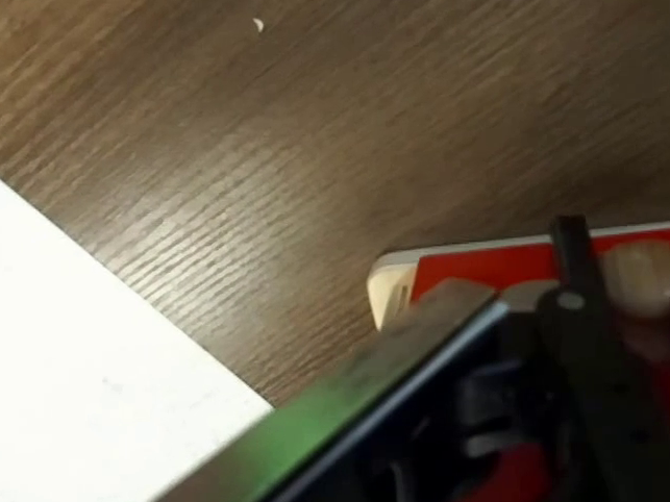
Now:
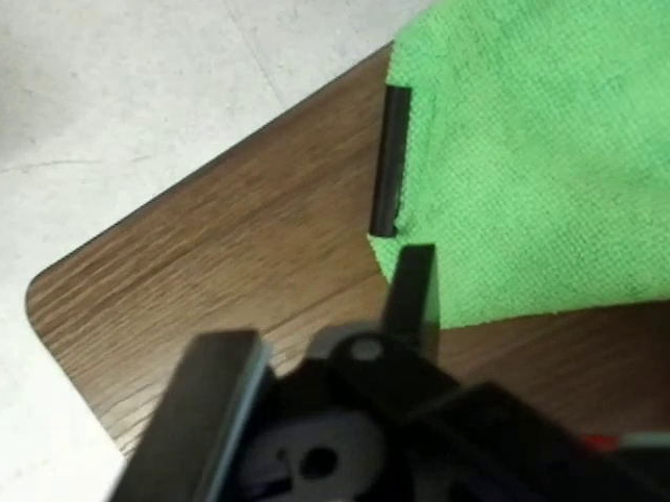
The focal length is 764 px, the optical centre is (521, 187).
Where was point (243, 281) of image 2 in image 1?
out of view
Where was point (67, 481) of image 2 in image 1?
[12, 310]
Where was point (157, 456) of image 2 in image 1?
on the gripper
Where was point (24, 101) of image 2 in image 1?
out of view
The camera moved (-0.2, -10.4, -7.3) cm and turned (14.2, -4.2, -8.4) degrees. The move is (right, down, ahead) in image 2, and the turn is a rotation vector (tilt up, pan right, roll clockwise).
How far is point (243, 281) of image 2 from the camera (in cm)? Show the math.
In image 1: out of view, so can't triangulate
Depth ≈ 26.8 cm
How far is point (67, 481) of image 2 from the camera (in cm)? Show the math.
In image 1: (12, 310)
Lens distortion: small
With the camera's turn undone = (12, 310) rotated by (-14.2, 4.2, 8.4) degrees = (36, 429)
Parallax in y = 429 - 481 = -52 px
Pixels from centre = 429 - 187 = 242 px
Depth = (focal length * move down - pixels from centre * move ahead) / parallax = (764 * (-10.4) - 242 * (-7.3)) / (-52) = (-7945.6 - (-1766.6)) / (-52) = -6179 / (-52) = 118.8 cm
